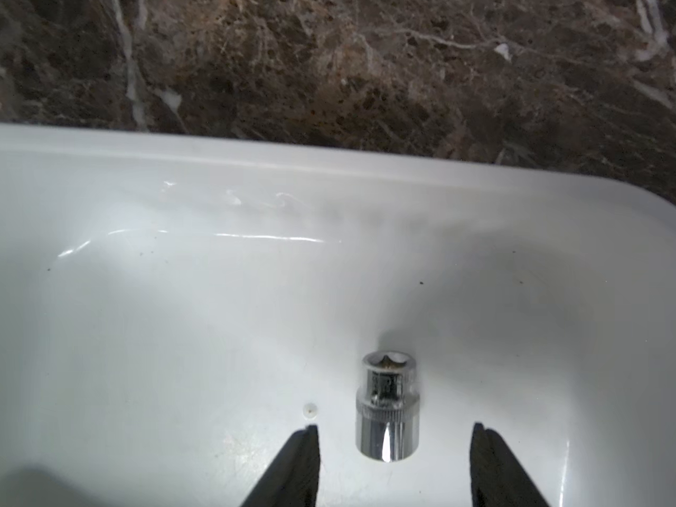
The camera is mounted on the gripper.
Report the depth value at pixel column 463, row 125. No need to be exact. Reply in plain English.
It's roughly 145 millimetres from the lens.
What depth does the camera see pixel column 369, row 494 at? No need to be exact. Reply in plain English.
Roughly 146 millimetres from the viewpoint.
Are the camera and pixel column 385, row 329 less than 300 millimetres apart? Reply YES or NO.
YES.
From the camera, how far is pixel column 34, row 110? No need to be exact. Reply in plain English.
Somewhere near 164 millimetres.
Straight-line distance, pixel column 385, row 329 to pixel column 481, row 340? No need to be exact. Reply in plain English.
My estimate is 39 millimetres.
